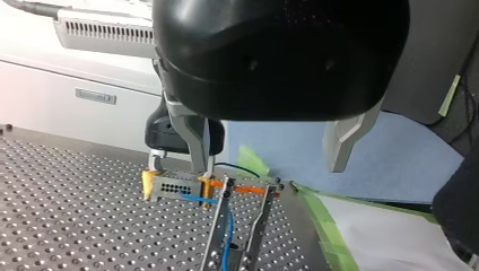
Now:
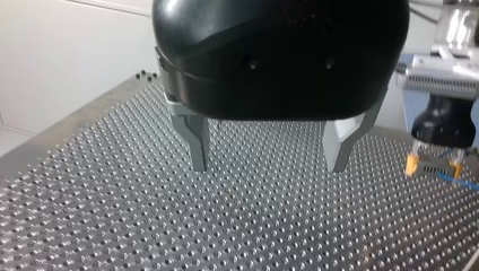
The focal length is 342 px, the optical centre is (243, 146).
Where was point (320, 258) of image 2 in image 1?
out of view
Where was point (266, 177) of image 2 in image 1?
out of view
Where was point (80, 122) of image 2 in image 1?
out of view
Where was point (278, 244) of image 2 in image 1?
out of view
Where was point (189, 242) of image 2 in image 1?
out of view
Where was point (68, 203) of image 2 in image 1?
out of view
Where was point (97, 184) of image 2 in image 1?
out of view
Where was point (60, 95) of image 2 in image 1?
out of view
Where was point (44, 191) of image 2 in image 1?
out of view
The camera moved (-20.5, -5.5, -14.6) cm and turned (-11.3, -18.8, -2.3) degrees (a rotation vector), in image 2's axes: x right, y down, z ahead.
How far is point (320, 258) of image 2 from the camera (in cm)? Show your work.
Same point in image 1: out of view, so can't triangulate
Estimated depth ≈ 43.6 cm
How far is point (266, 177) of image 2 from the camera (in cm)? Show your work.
Same point in image 1: out of view, so can't triangulate
Estimated depth ≈ 56.3 cm
